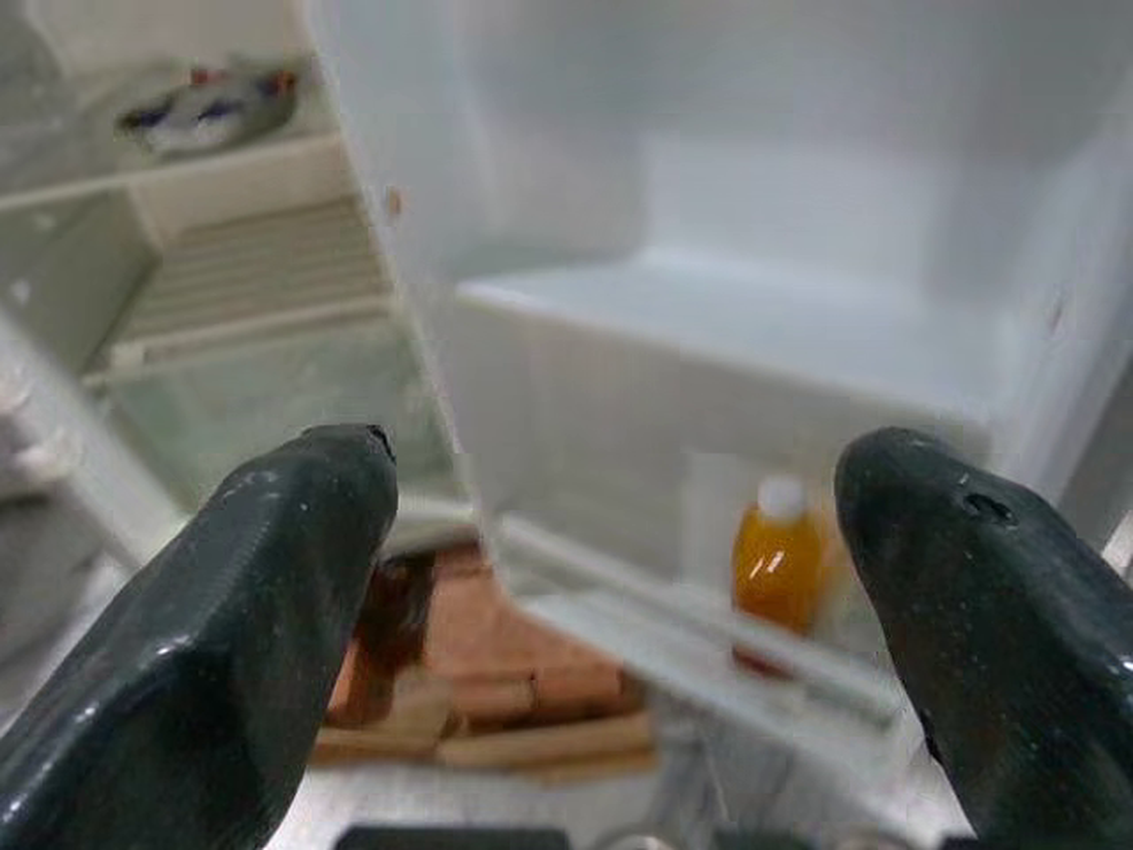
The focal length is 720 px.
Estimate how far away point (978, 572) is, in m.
0.072
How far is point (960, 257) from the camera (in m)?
0.314
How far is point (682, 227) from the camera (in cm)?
38.8
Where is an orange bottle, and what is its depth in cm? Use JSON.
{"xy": [779, 564], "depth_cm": 45.7}
